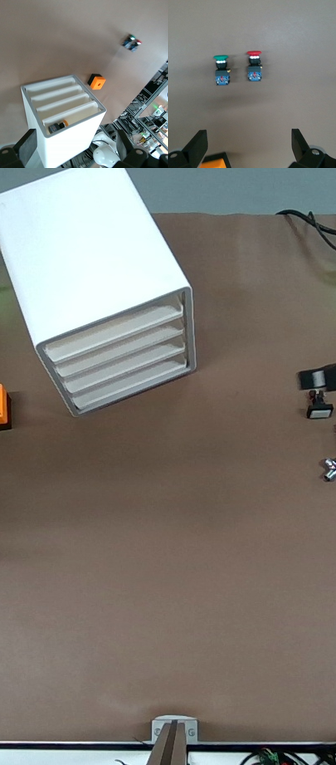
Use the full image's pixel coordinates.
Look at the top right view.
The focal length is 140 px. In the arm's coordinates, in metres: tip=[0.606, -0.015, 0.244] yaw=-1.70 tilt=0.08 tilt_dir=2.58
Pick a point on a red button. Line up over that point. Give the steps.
Red button: pixel (254, 66)
Where the gripper would land: (257, 84)
Gap right in the image ≈ -0.004 m
Gap up in the image ≈ 0.053 m
Image right, in the arm's axes = (cos(yaw), sin(yaw)) = (cos(-1.70), sin(-1.70)) = (-0.129, -0.992)
Image up, in the arm's axes = (-sin(yaw), cos(yaw)) = (0.992, -0.129)
Move = gap right × image right + gap up × image up = -0.004 × (-0.129, -0.992) + 0.053 × (0.992, -0.129) = (0.053, -0.003) m
Target = tip + move = (0.606, -0.015) + (0.053, -0.003) = (0.659, -0.018) m
Length of the move = √(0.053² + (-0.003)²) = 0.053 m
Lined up already (within 0.02 m)? 0.053 ≥ 0.02, so no
